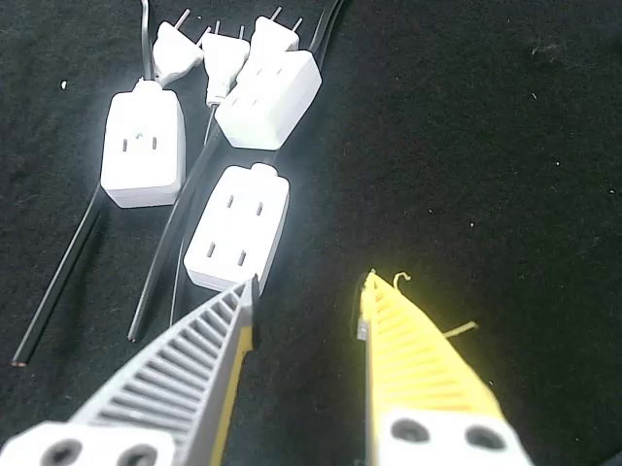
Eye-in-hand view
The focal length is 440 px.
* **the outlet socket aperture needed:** 0.030 metres.
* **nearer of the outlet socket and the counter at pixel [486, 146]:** The outlet socket.
